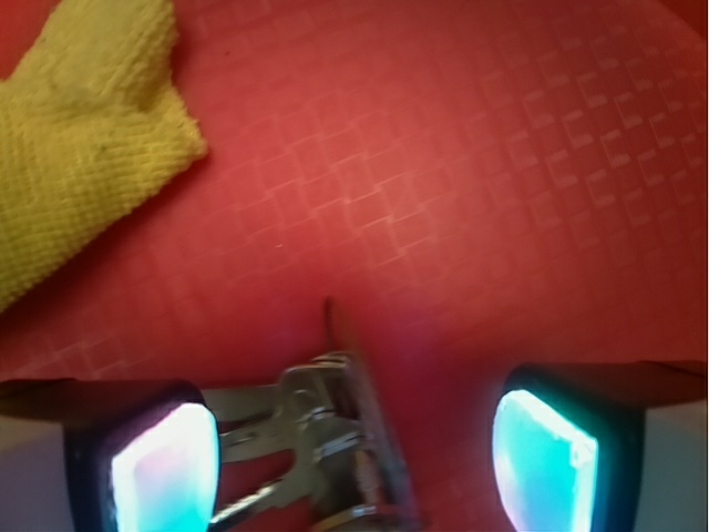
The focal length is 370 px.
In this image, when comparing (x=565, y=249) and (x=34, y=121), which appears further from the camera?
(x=565, y=249)

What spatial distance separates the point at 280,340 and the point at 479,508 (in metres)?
0.076

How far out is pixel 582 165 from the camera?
9.8 centimetres

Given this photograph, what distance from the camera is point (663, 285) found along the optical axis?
0.333 ft

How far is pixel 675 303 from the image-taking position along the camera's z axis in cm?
10.2

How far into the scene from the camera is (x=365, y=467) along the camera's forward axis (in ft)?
0.310

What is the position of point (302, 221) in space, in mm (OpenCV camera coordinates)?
(-9, -13, 94)

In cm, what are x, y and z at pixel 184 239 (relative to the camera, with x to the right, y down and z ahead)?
(-3.9, -0.8, 9.2)

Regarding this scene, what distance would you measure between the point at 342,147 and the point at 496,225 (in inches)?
1.81

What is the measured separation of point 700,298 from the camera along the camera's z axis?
0.336 feet

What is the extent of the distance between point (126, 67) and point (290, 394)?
8.6 cm

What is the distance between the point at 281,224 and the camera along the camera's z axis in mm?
94

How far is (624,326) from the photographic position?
10.1 cm

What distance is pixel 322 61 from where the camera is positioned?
92 mm

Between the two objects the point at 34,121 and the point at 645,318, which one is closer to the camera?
the point at 34,121

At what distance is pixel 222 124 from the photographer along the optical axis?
0.091m

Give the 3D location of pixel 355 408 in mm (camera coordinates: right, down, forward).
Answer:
(5, 35, 94)

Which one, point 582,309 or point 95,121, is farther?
point 582,309

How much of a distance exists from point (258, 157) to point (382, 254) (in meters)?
0.040

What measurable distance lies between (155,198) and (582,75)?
12.2cm

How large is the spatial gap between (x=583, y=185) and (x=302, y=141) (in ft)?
0.257
